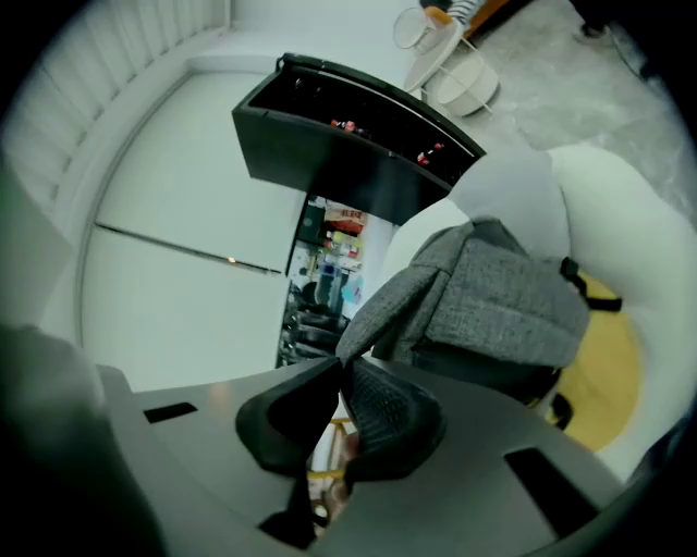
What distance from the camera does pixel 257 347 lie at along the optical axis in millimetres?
813

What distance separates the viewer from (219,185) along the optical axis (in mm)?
779

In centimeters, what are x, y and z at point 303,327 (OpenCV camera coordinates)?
(-21.5, 26.6, 78.7)

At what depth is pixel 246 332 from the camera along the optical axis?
801 mm

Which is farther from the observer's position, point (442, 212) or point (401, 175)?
point (401, 175)

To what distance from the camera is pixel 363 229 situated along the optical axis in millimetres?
1002

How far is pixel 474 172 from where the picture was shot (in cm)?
30.4

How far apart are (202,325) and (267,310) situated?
1.312 ft

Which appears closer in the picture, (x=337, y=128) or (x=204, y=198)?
(x=337, y=128)

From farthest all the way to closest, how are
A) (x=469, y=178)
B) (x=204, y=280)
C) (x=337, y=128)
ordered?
1. (x=204, y=280)
2. (x=337, y=128)
3. (x=469, y=178)

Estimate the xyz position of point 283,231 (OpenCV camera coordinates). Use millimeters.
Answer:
(-361, -254, 897)

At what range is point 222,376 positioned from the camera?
728mm

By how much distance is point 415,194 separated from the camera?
0.57 metres

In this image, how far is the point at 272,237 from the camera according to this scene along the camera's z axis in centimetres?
87.7

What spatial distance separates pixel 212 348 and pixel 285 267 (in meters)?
0.64

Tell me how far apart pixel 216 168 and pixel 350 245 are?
3.294 ft

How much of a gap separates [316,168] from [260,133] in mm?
225
